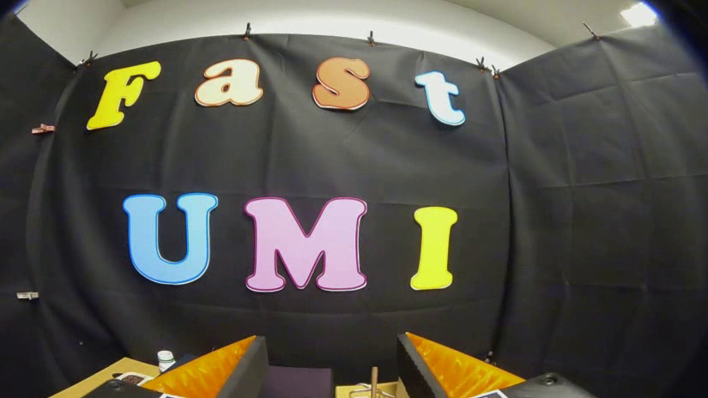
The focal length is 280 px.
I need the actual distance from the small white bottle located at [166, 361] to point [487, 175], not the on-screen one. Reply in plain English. It comes to 1231 millimeters.
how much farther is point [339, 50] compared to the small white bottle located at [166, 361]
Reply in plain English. Approximately 422 millimeters.
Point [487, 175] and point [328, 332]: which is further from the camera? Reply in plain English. That's point [487, 175].
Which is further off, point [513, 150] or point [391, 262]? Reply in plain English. Point [513, 150] is further away.
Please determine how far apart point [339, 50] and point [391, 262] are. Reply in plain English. Looks like 865 millimeters.
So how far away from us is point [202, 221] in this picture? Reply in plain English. Somewhere near 726 millimeters.
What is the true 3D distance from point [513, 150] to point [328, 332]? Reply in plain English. Looks like 1028 millimeters.
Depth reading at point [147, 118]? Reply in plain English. About 721 millimeters from the camera.
